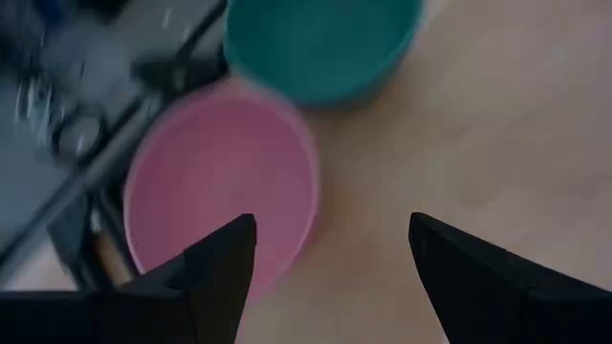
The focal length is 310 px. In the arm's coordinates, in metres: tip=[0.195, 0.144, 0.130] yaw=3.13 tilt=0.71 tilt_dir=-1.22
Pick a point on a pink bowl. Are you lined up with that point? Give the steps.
Pink bowl: at (220, 186)
Spot straight below the gripper: (375, 252)
Gap right in the picture ≈ -0.136 m
Gap up in the picture ≈ 0.060 m
Picture right, in the arm's axes = (cos(yaw), sin(yaw)) = (cos(3.13), sin(3.13)) = (-1.000, 0.012)
Picture up, in the arm's axes = (-sin(yaw), cos(yaw)) = (-0.012, -1.000)
Move = gap right · picture right + gap up · picture up = -0.136 · (-1.000, 0.012) + 0.060 · (-0.012, -1.000) = (0.135, -0.062) m
Target = tip + move = (0.195, 0.144) + (0.135, -0.062) = (0.330, 0.082) m
Length of the move = √(0.135² + (-0.062)²) = 0.149 m
Lined up (within 0.02 m)? 0.149 ≥ 0.02, so no
